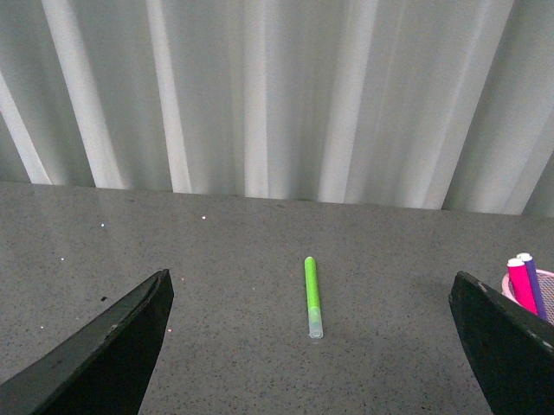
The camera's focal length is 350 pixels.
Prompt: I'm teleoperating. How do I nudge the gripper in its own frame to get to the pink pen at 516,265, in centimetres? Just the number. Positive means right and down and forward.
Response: 22.0, 13.9, 18.0

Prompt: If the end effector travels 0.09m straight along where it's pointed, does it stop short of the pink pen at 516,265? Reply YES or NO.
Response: YES

